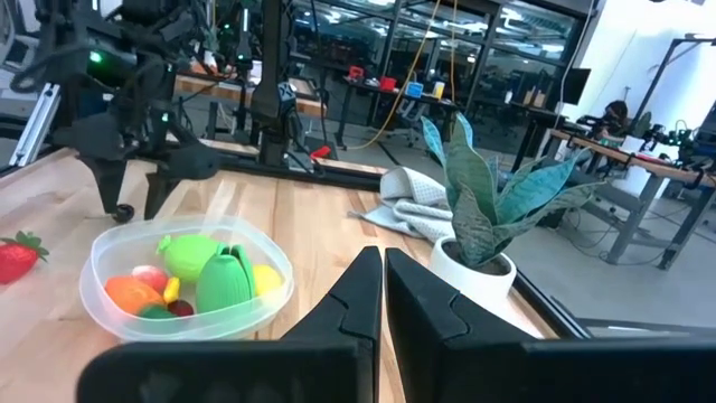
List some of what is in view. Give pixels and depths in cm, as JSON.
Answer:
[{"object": "tupperware", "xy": [185, 280], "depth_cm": 34.5}]

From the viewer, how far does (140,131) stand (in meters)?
0.39

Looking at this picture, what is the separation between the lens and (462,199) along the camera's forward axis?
37.6 centimetres

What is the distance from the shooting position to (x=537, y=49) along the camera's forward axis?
13.971ft

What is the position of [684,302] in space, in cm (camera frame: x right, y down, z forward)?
(219.6, 69.1, 240.8)

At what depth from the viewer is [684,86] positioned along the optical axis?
3.43m

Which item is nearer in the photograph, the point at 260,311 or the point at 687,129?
the point at 260,311

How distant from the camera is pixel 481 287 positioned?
400mm

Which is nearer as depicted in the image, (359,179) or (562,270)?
(359,179)

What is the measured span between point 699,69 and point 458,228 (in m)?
4.46

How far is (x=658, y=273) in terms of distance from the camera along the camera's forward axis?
2.79m

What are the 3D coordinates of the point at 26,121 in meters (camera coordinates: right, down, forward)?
(-0.577, -0.137, 0.628)

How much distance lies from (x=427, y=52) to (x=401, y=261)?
4533mm

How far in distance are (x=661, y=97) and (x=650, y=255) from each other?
1.62m

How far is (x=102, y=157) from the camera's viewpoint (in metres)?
0.40

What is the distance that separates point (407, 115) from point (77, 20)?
4188mm

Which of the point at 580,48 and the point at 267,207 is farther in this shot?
the point at 580,48

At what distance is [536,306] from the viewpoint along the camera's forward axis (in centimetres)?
49.1
